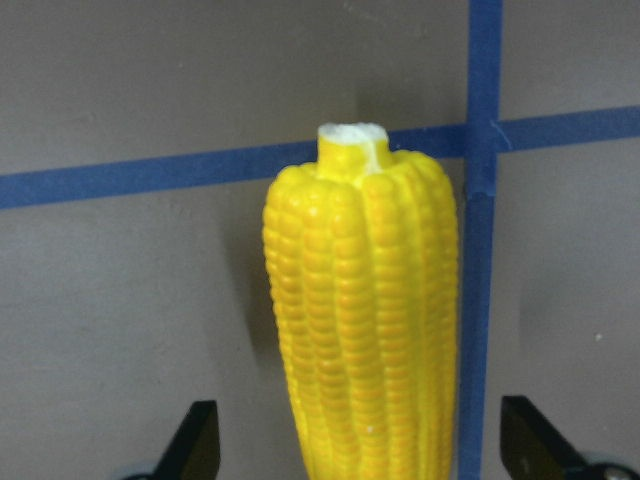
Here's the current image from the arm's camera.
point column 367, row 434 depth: 4.8 in
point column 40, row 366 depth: 6.2 in
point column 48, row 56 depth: 4.8 in
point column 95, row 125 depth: 5.1 in
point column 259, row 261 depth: 5.9 in
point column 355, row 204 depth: 4.1 in
